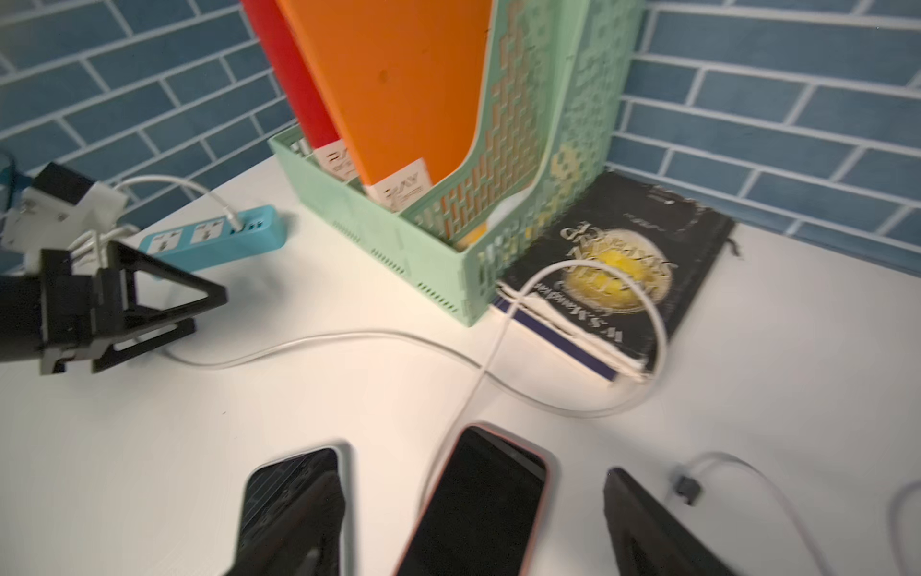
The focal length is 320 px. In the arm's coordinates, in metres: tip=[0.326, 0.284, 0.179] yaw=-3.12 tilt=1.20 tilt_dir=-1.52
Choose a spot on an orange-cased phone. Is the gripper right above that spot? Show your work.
Orange-cased phone: at (478, 503)
Going straight down, the gripper lands at: (482, 549)
Error right in the picture ≈ -0.003 m
Error up in the picture ≈ 0.023 m
Picture right, in the arm's axes = (cos(yaw), sin(yaw)) = (cos(-3.12), sin(-3.12)) = (-1.000, -0.022)
Picture up, in the arm's axes = (-sin(yaw), cos(yaw)) = (0.022, -1.000)
Move = error right * picture right + error up * picture up = -0.003 * (-1.000, -0.022) + 0.023 * (0.022, -1.000) = (0.004, -0.023) m
Target = tip + move = (0.326, 0.284) + (0.004, -0.023) = (0.330, 0.261) m
Distance to move = sqrt(0.004^2 + (-0.023)^2) = 0.023 m
Lined up (within 0.02 m)? 0.023 >= 0.02, so no
